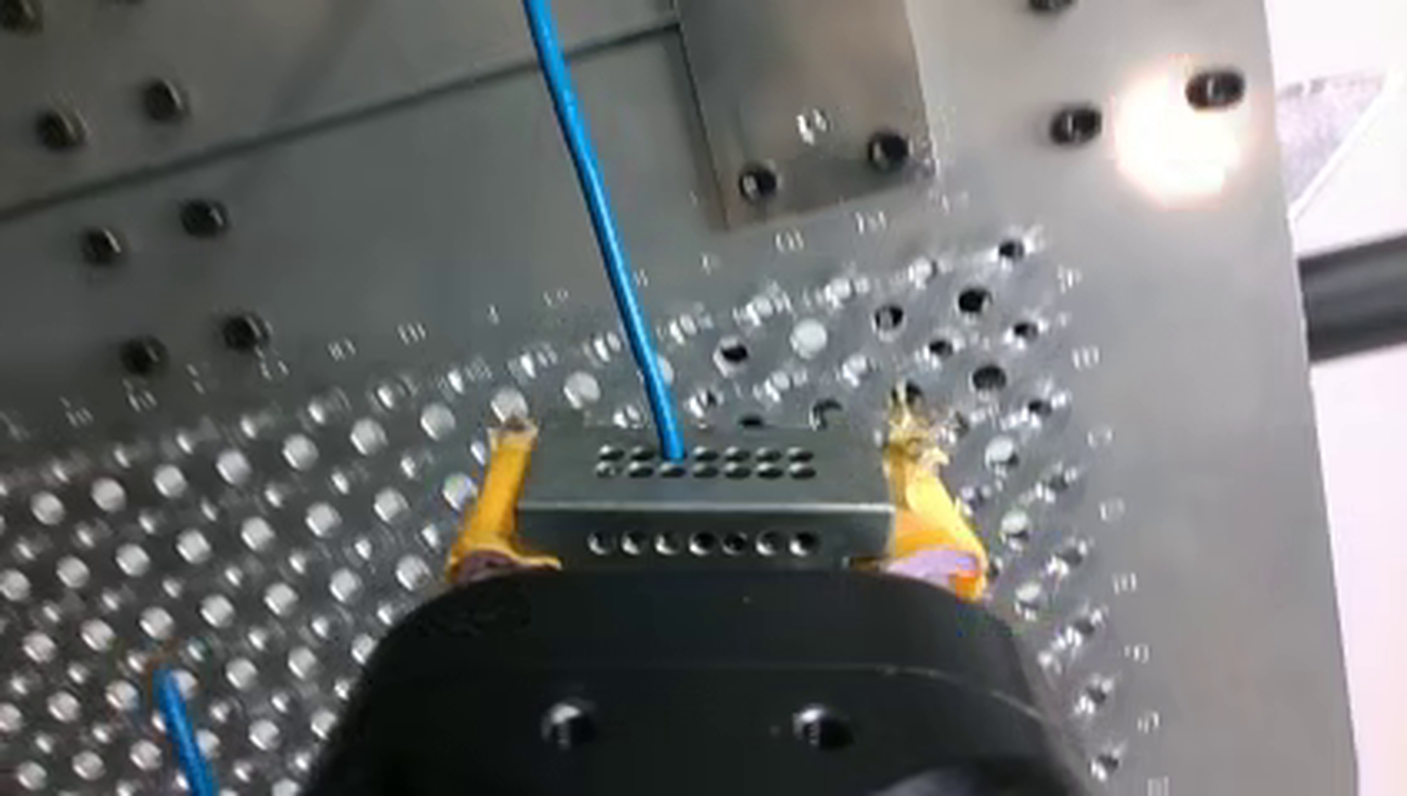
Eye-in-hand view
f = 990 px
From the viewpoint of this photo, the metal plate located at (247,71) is 24.9 cm away.
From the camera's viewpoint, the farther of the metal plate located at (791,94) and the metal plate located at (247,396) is the metal plate located at (247,396).
